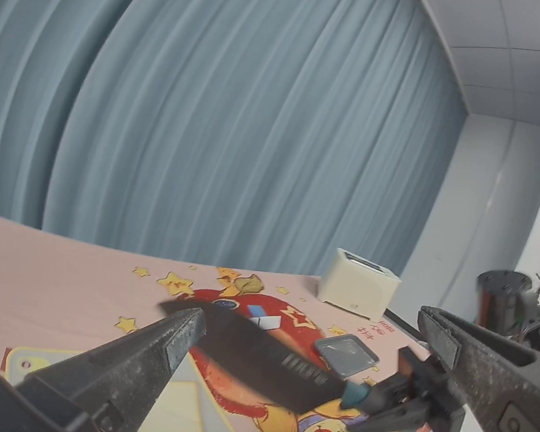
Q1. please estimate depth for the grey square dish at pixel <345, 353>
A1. 47.5 cm

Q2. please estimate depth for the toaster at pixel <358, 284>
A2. 67.5 cm

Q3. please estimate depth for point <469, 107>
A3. 202.6 cm

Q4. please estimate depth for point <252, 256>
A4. 135.0 cm

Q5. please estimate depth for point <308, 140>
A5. 118.4 cm

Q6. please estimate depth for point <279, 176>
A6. 119.9 cm

